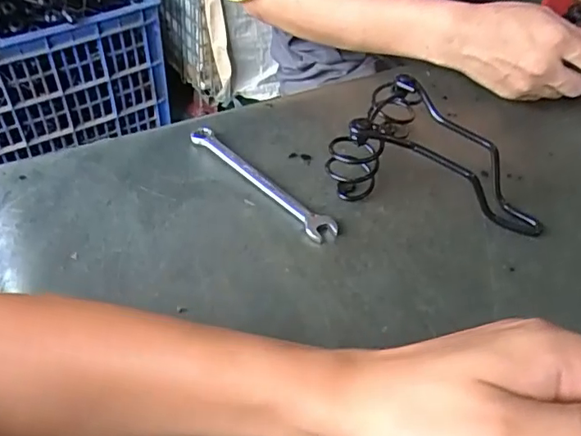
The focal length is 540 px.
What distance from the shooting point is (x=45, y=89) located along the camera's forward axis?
1.29 metres

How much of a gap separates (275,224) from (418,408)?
0.25 m

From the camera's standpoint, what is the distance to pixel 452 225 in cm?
44.2

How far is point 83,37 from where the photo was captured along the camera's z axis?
122.7 cm

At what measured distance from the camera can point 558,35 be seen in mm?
503

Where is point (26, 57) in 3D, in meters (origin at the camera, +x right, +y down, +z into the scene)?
(-0.596, -0.362, 1.215)

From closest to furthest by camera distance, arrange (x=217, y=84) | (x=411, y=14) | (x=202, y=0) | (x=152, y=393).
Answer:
(x=152, y=393) < (x=411, y=14) < (x=202, y=0) < (x=217, y=84)

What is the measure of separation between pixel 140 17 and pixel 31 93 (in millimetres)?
315

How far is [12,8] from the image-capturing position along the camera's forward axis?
121.2 cm

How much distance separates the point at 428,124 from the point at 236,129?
176 millimetres

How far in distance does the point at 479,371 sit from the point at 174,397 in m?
0.14

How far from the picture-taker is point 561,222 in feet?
1.51

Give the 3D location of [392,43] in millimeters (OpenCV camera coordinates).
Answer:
(110, -189, 584)

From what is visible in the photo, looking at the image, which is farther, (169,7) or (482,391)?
(169,7)

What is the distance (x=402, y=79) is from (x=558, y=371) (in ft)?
1.07

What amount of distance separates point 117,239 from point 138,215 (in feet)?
0.10

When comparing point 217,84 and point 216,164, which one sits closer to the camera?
point 216,164

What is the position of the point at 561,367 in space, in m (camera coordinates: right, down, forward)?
(0.103, 0.057, 0.204)

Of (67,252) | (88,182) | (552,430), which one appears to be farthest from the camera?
(88,182)

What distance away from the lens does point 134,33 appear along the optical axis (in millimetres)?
1340

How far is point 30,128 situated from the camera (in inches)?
52.47

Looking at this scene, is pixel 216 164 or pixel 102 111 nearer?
pixel 216 164

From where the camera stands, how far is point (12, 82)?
1.23m
